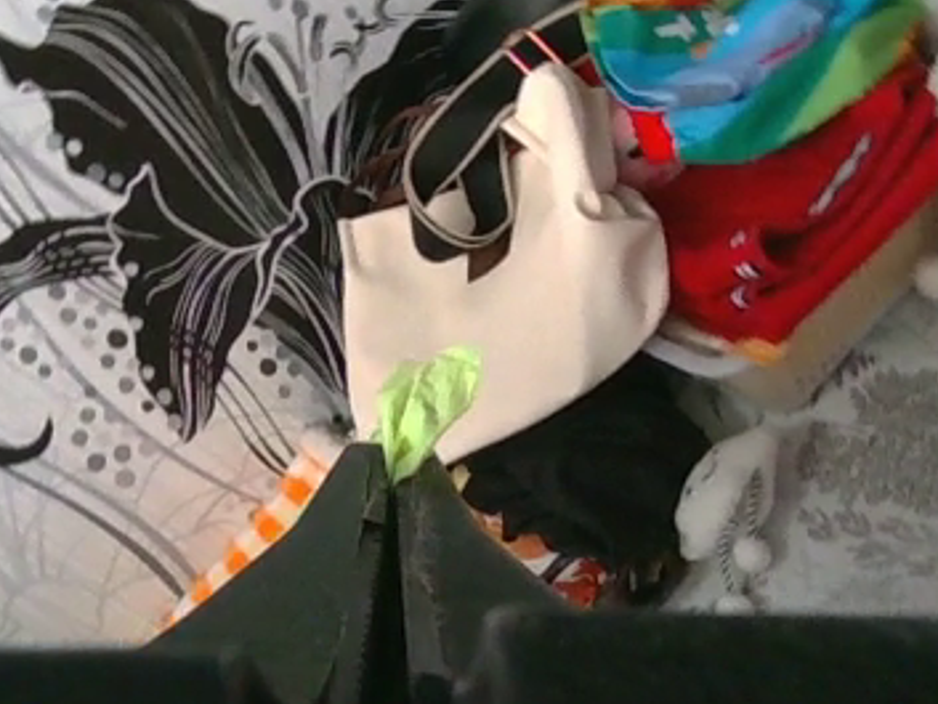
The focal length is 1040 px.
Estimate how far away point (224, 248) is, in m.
0.795
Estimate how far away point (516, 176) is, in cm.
73.8
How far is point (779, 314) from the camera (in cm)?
59.6
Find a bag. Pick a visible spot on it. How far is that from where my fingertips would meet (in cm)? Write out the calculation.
Where the fingertips would meet: pixel (386, 461), depth ≈ 14.9 cm
Bag: pixel (556, 312), depth ≈ 67.1 cm
Ahead = object depth - fingertip depth = 67.1 - 14.9 = 52.2 cm
Right of the fingertips ≈ 11.0 cm
Down from the fingertips ≈ -3.2 cm
Total distance = sqrt(ahead^2 + right^2 + down^2) = sqrt(52.2^2 + 11.0^2 + (-3.2)^2) = 53.4 cm
